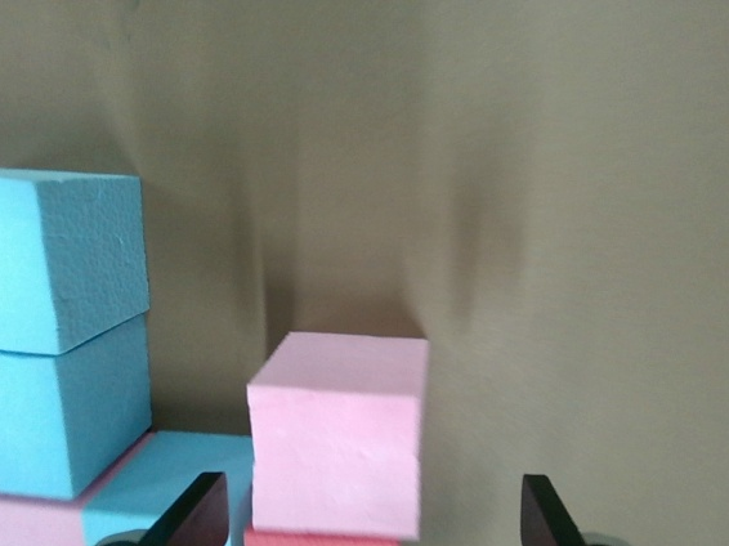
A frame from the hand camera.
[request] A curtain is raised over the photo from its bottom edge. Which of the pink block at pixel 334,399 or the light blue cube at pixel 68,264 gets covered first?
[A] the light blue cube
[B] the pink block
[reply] B
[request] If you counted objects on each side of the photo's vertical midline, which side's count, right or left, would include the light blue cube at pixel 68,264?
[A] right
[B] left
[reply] B
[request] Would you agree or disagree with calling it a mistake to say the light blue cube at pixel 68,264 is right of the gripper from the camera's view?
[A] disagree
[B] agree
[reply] B
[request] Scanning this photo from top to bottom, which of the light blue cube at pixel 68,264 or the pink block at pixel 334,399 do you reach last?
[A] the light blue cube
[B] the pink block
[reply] B
